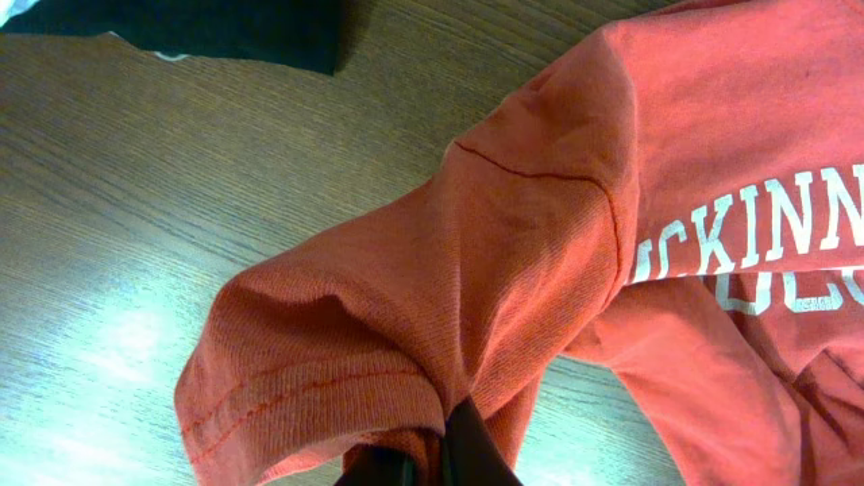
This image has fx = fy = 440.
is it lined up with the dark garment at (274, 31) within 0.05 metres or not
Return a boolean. False
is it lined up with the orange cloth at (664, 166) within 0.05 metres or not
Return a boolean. False
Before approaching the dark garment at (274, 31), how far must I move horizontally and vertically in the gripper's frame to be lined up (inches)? Left: 3.1 inches, then up: 2.8 inches
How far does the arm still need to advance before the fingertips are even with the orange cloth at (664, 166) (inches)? 5.9 inches
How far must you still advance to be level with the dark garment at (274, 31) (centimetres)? 16.5 centimetres
